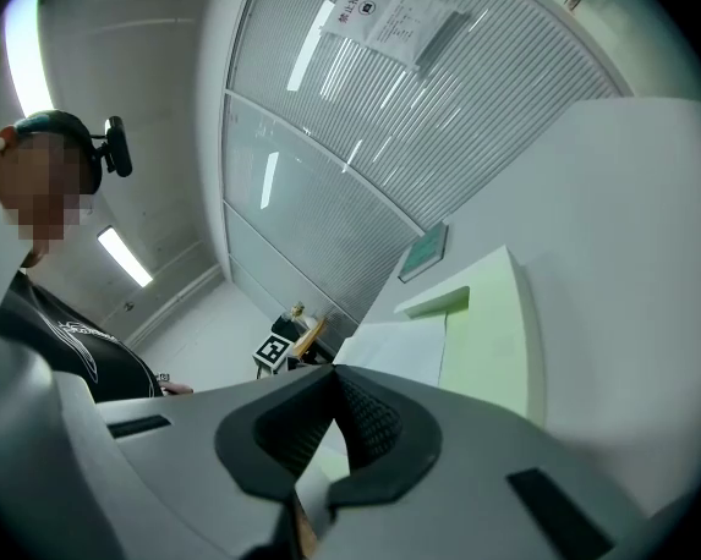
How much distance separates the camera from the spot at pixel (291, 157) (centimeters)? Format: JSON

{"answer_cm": 98.6}

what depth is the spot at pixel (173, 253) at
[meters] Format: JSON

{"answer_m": 2.678}

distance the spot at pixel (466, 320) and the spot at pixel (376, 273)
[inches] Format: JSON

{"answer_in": 39.8}

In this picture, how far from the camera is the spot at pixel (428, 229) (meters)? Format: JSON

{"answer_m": 0.876}

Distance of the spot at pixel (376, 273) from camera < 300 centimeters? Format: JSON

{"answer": true}

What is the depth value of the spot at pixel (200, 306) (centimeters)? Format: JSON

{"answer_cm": 305.7}

